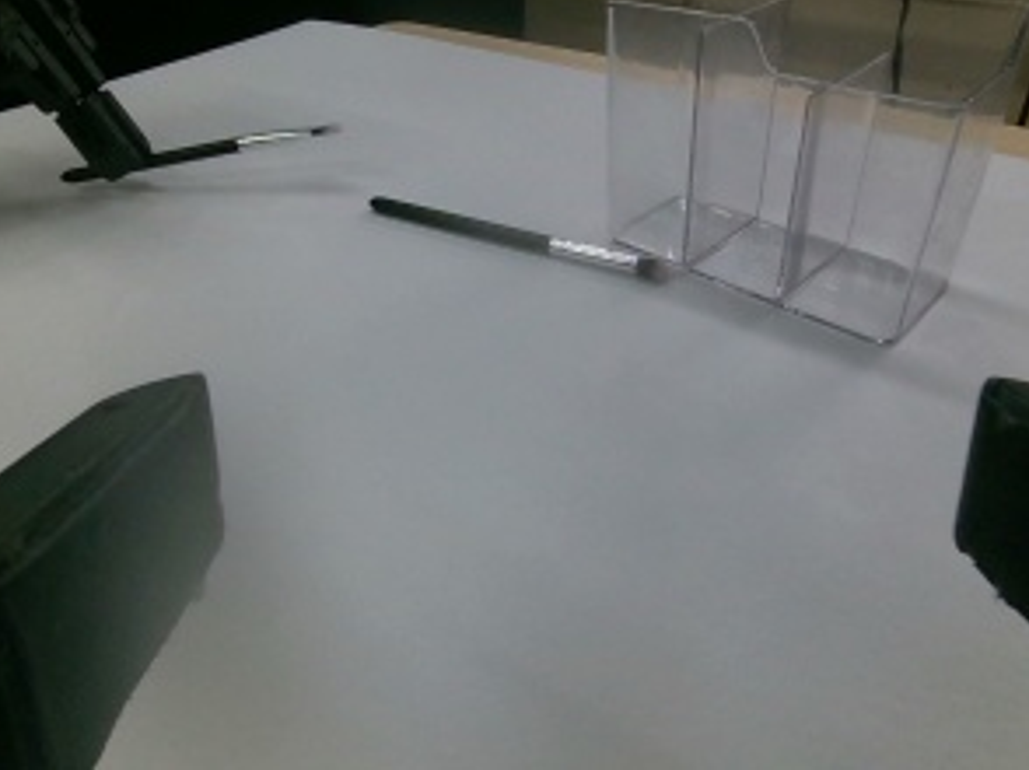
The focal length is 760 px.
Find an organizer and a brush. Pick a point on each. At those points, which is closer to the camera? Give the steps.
Organizer: at (810, 103), depth ~ 23.8 cm
Brush: at (477, 229), depth ~ 34.2 cm
Compare the depths: 23.8 < 34.2
Closer: organizer
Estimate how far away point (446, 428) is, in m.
0.24
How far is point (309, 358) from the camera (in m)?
0.28
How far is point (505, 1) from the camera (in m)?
1.39
